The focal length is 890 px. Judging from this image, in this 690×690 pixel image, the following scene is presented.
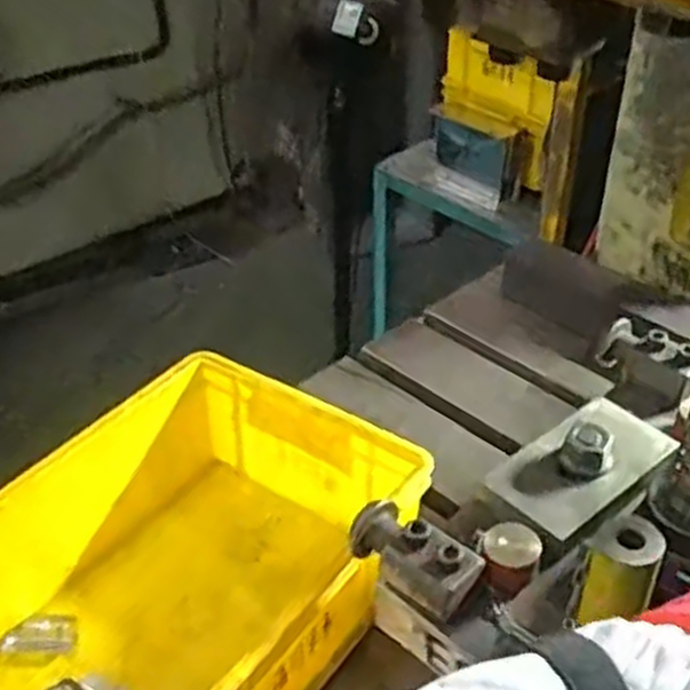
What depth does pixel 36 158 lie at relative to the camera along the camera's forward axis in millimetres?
2718

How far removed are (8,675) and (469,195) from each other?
1.196m

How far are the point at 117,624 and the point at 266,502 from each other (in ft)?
0.571

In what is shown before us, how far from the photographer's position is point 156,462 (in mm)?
814

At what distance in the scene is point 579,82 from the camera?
49.29 inches

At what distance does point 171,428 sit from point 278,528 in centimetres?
13.4

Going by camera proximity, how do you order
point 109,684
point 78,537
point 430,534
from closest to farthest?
point 430,534 → point 109,684 → point 78,537

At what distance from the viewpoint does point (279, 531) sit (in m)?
0.820

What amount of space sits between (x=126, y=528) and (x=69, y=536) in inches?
2.45

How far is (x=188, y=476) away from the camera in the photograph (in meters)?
0.850

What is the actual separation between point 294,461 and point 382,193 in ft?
3.257

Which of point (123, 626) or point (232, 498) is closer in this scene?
point (123, 626)

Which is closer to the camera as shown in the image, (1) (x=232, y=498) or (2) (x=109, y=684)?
(2) (x=109, y=684)

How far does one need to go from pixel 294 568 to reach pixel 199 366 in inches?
8.04

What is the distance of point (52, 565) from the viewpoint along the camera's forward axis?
75.4cm

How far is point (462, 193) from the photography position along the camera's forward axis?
1.659 m

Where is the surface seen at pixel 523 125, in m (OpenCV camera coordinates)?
(0.313, -0.381, 1.539)

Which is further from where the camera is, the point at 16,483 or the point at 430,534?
the point at 16,483

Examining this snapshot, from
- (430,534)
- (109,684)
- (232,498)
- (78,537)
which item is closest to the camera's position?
(430,534)

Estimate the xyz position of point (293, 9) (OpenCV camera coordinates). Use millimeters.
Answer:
(-103, -699, 1894)

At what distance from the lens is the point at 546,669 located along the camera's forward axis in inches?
13.11

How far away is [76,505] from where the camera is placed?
0.755 metres

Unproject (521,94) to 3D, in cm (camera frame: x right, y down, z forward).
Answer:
(30.2, -42.4, 150.4)
